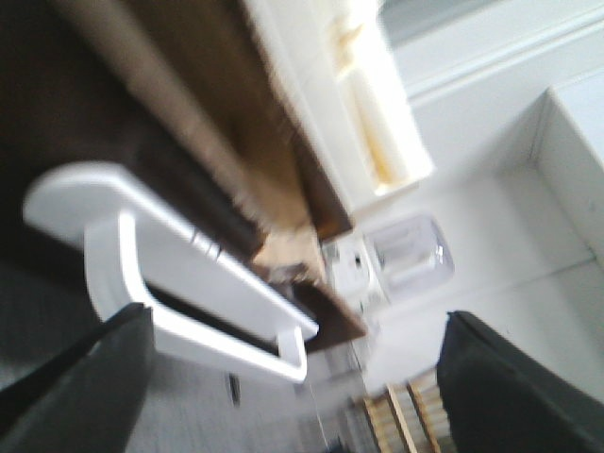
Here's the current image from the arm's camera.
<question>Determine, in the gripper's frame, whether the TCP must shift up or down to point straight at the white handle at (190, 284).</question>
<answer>Down.</answer>
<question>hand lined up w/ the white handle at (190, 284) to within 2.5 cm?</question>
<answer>No.</answer>
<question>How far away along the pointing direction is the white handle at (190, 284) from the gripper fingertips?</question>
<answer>About 7.6 cm.</answer>
